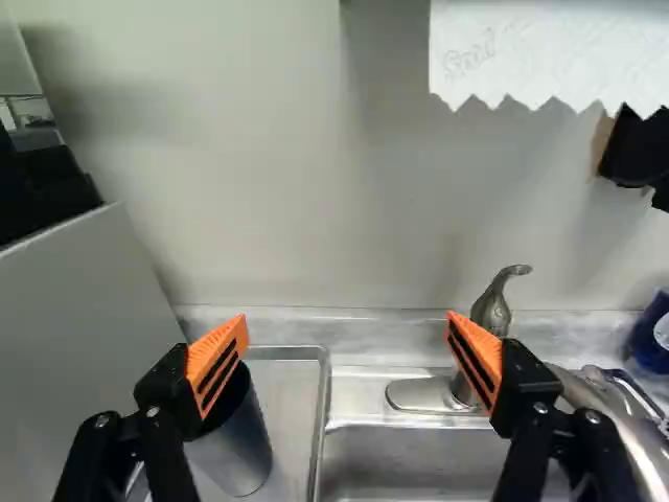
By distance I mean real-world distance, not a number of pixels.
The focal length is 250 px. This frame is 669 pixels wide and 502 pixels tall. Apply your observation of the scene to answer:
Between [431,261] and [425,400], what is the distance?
0.224 meters

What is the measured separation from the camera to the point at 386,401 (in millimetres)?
413

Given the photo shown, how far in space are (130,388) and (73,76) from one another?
1.343ft

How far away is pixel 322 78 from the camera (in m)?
0.296

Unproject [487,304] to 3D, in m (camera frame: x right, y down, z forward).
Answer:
(0.183, 0.056, 0.319)

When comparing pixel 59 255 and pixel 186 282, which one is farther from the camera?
pixel 186 282

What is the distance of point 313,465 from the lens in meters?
0.327

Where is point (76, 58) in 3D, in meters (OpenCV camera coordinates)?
(-0.330, -0.251, 0.290)

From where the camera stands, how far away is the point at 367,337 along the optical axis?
1.545ft

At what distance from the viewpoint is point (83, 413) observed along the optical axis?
10.52 inches

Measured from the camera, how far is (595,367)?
391 mm

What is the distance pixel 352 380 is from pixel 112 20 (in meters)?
0.593

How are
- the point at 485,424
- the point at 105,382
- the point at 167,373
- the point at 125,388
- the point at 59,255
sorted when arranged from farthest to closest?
the point at 485,424, the point at 125,388, the point at 105,382, the point at 59,255, the point at 167,373

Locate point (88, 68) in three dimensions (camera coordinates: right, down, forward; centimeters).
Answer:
(-31.8, -24.0, 29.6)

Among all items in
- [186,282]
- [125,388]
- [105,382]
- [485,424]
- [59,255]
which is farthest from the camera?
[186,282]

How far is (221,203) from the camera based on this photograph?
38.2 cm

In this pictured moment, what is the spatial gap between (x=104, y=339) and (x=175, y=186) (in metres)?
0.221

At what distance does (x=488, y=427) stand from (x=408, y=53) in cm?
51.9

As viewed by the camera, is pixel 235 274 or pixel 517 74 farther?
pixel 235 274

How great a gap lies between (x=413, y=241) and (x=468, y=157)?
0.137 meters

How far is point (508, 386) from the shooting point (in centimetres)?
11.2

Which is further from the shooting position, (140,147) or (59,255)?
(140,147)

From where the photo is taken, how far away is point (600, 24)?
4.94 inches
